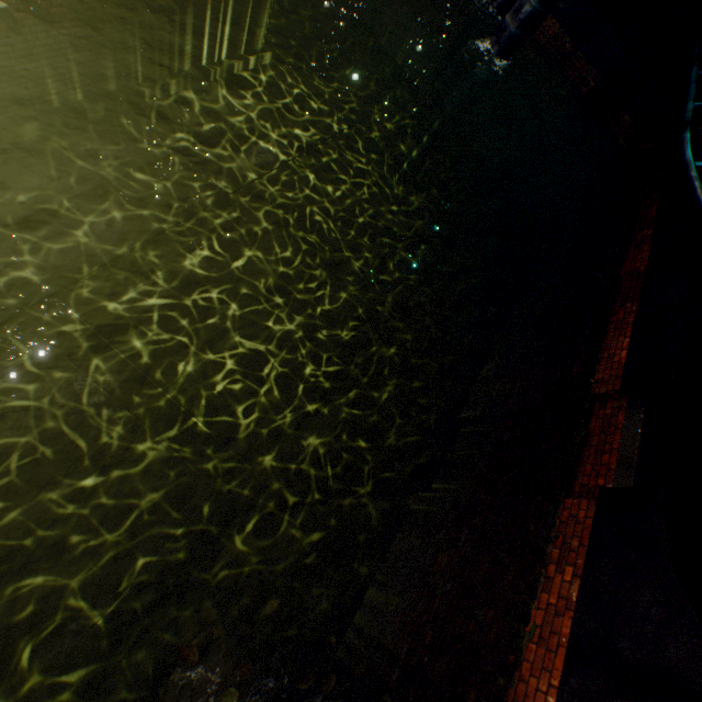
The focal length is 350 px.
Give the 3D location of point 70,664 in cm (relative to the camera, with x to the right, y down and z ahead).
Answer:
(-390, 436, 488)

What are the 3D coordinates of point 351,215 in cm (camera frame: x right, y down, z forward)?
(2, -394, 1021)

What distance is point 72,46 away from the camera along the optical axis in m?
5.75

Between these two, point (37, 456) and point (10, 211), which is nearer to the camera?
point (37, 456)

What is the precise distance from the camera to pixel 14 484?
17.4ft

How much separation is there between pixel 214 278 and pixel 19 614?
6222 mm

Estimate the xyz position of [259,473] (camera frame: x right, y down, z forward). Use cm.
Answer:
(-175, 234, 671)

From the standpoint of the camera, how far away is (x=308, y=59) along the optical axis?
1115 centimetres

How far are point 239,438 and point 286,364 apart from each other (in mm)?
1889

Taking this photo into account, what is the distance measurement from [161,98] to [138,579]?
30.5ft

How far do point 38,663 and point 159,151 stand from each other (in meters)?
8.94

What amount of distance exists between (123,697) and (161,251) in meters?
7.30

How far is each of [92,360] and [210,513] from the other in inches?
132

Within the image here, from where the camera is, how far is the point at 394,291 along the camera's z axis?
9.81m

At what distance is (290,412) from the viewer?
7.39 metres

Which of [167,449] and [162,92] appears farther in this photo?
[162,92]

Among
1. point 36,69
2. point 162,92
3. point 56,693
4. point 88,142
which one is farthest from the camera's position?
point 162,92

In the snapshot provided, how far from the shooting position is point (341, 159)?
1062 centimetres

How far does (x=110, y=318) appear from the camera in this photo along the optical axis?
6.42m

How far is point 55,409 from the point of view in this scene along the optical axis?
5.79 metres

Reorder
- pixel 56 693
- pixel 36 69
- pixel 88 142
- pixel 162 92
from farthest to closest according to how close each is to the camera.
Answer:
1. pixel 162 92
2. pixel 88 142
3. pixel 36 69
4. pixel 56 693

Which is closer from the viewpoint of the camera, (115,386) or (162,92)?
(115,386)

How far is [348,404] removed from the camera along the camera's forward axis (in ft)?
25.9
